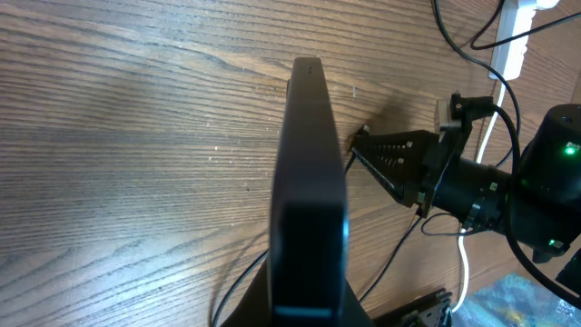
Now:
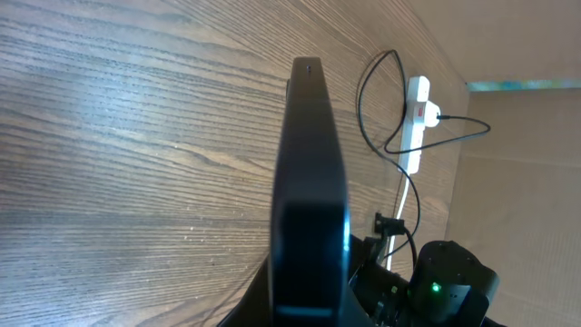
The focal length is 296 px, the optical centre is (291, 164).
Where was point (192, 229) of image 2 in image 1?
[216, 149]
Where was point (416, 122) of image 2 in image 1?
[522, 4]
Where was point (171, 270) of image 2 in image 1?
[198, 194]
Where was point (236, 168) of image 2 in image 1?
[264, 74]
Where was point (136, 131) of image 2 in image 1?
[125, 26]
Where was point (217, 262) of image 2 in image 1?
[252, 188]
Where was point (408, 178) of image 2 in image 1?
[504, 84]
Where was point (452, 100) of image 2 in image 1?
out of view
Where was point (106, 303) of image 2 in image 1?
[131, 227]
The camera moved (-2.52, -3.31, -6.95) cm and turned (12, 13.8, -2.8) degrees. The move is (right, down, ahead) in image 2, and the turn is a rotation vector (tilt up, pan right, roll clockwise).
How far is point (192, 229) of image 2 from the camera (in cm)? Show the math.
Same point in image 1: (216, 149)
Lens distortion: small
Without the rotation = (216, 149) rotated by (-12, -13.8, 2.8) degrees = (131, 207)
Shift in x = 131 - 192 = -61 px
Pixels from centre = 131 - 291 = -160 px
Depth = (focal length × move right - pixels from centre × move ahead) / shift = (296 × (-2.52) - (-160) × (-6.95)) / (-61) = (-745.92 - 1112) / (-61) = -1857.92 / (-61) = 30.5 cm
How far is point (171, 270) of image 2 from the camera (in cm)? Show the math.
Same point in image 1: (198, 194)
Lens distortion: small
Without the rotation = (198, 194) rotated by (-12, -13.8, 2.8) degrees = (101, 260)
Shift in x = 101 - 171 = -70 px
Pixels from centre = 101 - 291 = -190 px
Depth = (focal length × move right - pixels from centre × move ahead) / shift = (296 × (-2.52) - (-190) × (-6.95)) / (-70) = (-745.92 - 1320.5) / (-70) = -2066.42 / (-70) = 29.5 cm
